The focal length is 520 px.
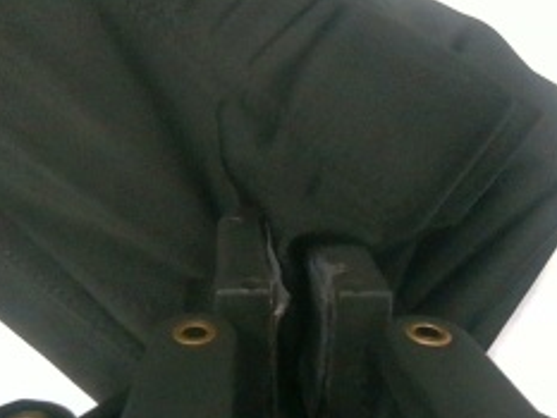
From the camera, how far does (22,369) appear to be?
4.30 inches

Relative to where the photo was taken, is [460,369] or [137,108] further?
[137,108]

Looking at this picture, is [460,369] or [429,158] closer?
[460,369]

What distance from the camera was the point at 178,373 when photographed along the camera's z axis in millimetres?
63

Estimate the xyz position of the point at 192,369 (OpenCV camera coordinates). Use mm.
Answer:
(-11, 20, 64)

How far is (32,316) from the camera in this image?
116mm

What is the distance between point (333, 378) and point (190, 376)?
0.088ft

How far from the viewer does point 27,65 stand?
0.408 feet

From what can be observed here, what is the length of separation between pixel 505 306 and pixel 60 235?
96 mm

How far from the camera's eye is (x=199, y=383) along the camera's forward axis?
61mm

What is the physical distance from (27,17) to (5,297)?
2.73 inches

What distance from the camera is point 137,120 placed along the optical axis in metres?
0.12

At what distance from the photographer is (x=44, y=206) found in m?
0.12

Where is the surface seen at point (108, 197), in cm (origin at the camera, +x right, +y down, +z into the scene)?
(-3.9, -0.3, 11.7)

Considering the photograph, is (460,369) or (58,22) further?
(58,22)

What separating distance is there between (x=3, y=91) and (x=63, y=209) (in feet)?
0.12

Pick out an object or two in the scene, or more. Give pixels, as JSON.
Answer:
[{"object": "cloth", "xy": [223, 96]}]

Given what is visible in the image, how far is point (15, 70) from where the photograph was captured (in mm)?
125
